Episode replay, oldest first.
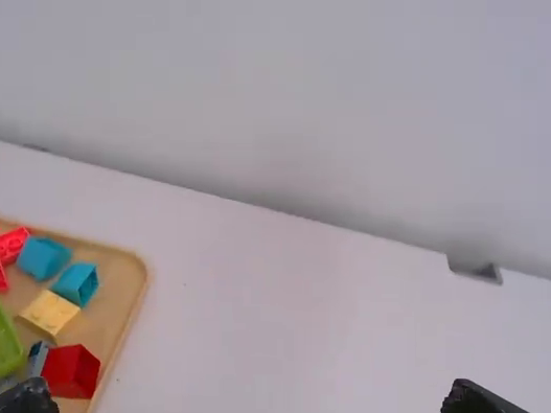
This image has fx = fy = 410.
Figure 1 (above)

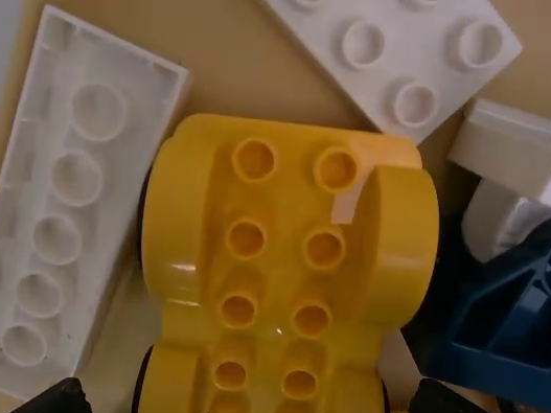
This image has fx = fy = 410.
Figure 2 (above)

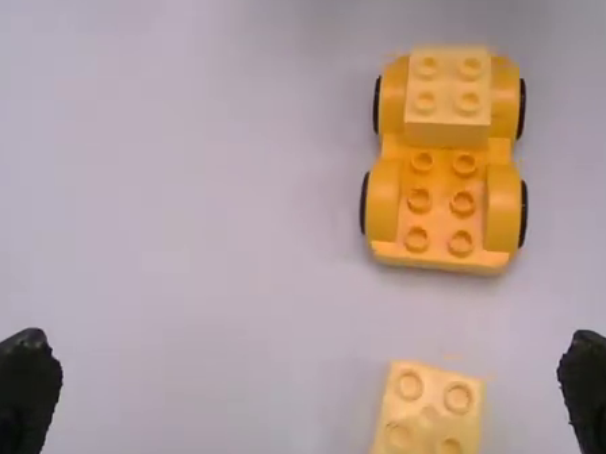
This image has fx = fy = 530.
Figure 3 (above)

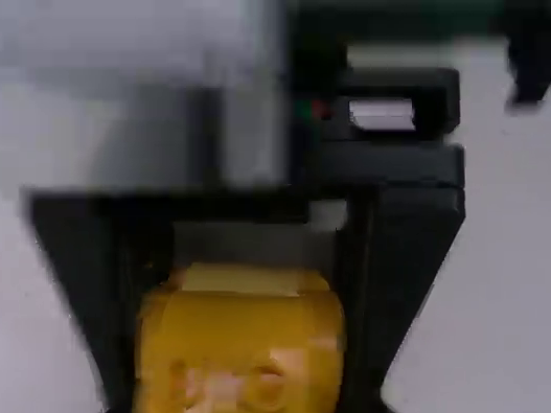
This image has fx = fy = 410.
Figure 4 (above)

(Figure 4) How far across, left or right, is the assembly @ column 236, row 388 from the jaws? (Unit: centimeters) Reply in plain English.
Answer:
Lining my fingers up with the assembly @ column 236, row 388 takes a sideways move of 0.2 centimeters left.
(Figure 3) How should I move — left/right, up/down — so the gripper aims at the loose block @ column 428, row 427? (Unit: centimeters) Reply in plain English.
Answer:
Depth aside, aligning with the loose block @ column 428, row 427 needs a move of 3.9 centimeters right and 7.5 centimeters down.
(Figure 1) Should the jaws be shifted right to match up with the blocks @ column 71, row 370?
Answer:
Nope
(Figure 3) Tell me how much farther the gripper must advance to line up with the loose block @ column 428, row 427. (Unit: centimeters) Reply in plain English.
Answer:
The approach-axis offset between the TCP and the loose block @ column 428, row 427 is 4.5 centimeters.
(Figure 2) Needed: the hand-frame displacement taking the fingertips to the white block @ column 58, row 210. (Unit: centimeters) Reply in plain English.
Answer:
The three-part move needed to put the fingertips on the white block @ column 58, row 210 is 4.8 centimeters left, 3.7 centimeters up and 2.8 centimeters forward.
